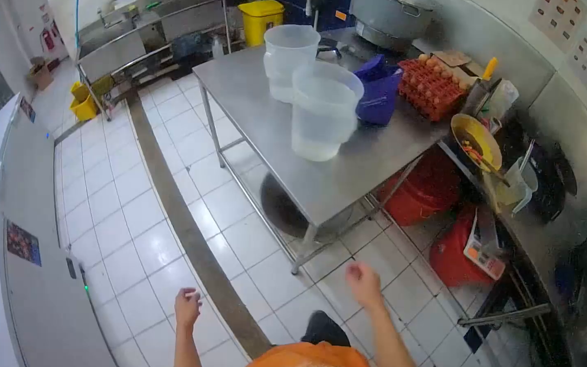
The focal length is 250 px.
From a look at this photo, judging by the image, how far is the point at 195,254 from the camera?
1.44 metres

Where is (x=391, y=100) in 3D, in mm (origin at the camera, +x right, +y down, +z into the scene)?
(376, -322, 883)

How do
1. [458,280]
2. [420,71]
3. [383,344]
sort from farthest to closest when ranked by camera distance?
[458,280]
[420,71]
[383,344]

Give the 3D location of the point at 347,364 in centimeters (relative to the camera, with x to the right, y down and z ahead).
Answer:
(11.0, 35.2, 39.3)

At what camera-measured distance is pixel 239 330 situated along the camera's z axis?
124.8 cm

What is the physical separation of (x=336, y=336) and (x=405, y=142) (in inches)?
29.68

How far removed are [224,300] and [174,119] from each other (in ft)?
4.94

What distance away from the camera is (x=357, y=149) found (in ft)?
3.01

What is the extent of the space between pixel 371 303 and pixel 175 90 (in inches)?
93.72

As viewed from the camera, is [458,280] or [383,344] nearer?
[383,344]

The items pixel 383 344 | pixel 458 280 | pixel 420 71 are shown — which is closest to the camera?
pixel 383 344

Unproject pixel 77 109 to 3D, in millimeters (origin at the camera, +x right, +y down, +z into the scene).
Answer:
(-2163, -814, 1770)

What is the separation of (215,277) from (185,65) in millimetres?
1943

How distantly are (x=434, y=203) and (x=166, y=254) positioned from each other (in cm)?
168.5

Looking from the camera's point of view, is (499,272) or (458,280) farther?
(458,280)

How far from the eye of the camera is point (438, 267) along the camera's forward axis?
139.6 cm

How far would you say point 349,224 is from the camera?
1.53 meters

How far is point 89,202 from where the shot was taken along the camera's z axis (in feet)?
5.01

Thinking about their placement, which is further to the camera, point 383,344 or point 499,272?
point 499,272

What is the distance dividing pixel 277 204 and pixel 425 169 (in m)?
0.90

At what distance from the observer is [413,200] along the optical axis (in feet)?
4.43

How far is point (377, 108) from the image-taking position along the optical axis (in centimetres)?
87.4

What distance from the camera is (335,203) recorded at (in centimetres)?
87.1
